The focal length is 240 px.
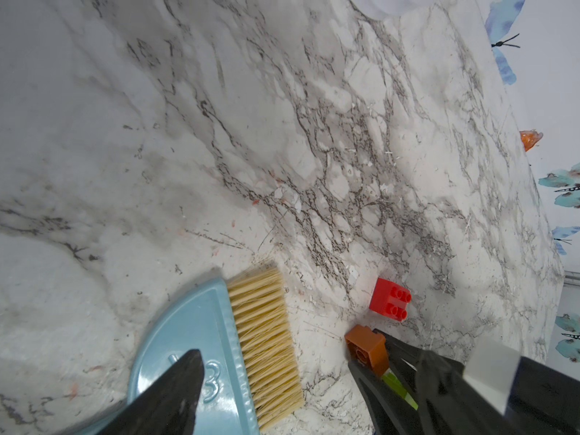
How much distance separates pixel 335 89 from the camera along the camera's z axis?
0.695 ft

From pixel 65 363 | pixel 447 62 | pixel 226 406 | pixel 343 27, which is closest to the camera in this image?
pixel 65 363

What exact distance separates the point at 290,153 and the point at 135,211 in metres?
0.110

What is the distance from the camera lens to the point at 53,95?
13.0 cm

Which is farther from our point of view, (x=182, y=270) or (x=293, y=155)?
(x=293, y=155)

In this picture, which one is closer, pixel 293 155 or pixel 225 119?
pixel 225 119

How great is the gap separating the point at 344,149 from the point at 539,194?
597 mm

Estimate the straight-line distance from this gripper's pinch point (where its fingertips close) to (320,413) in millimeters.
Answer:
171

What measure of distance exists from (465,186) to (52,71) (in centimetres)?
41.5

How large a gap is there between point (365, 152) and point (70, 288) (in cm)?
23.0

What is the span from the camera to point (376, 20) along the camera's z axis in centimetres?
23.2

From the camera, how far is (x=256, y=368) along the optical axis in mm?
177

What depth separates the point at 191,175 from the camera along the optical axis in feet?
0.526

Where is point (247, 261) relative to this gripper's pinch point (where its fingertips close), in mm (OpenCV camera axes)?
(-38, -22, 86)

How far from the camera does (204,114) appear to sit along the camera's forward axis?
0.163 meters

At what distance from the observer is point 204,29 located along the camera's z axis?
16.1cm

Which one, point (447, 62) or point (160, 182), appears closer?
point (160, 182)

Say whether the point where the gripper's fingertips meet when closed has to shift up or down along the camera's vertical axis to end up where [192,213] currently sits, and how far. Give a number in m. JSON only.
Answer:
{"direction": "up", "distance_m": 0.054}

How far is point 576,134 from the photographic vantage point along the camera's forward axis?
1.298 ft

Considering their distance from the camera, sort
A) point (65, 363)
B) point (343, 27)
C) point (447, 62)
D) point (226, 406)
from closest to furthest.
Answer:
point (65, 363) → point (226, 406) → point (343, 27) → point (447, 62)

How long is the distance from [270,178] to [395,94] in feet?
0.550

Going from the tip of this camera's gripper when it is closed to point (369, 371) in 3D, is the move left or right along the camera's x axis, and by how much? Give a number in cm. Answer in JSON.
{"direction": "right", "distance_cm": 5.9}

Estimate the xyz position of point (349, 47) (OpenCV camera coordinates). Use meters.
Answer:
(0.054, -0.142, 0.217)

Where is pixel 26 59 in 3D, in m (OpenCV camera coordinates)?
(-0.123, -0.069, 0.126)

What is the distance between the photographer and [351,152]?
223 millimetres

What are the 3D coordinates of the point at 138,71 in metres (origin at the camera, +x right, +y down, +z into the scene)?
(-0.085, -0.077, 0.146)

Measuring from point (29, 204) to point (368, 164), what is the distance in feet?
0.764
